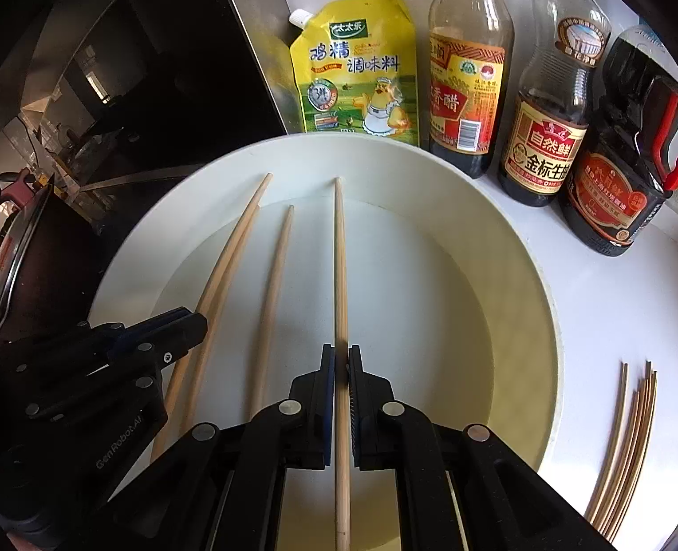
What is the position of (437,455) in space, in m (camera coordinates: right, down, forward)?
(0.024, 0.044, 0.054)

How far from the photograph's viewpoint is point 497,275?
0.128 m

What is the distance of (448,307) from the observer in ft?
0.510

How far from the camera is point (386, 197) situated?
186 millimetres

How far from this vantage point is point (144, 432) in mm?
63

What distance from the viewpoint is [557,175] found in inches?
6.49

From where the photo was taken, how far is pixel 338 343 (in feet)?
0.410

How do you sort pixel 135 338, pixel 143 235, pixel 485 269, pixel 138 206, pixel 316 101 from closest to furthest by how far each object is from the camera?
pixel 135 338
pixel 485 269
pixel 143 235
pixel 316 101
pixel 138 206

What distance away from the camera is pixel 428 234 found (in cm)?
17.9

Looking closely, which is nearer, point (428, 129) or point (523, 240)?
point (523, 240)

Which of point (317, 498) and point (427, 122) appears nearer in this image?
point (317, 498)

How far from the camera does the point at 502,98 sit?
15.1 cm

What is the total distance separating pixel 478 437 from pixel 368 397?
3.9 cm

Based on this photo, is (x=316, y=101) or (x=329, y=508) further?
(x=316, y=101)

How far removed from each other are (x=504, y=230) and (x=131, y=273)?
25.7 centimetres

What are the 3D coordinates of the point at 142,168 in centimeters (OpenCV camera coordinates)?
(-35.6, -20.2, 37.4)

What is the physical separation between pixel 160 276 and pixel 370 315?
0.593 ft

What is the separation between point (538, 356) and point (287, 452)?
105mm

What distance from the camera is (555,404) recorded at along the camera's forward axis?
0.230 feet

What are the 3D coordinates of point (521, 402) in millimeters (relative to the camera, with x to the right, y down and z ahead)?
(84, 56, 94)

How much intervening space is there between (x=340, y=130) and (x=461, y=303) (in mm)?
213

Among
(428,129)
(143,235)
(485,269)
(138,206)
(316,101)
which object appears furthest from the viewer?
(138,206)

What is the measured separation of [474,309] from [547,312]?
63 mm
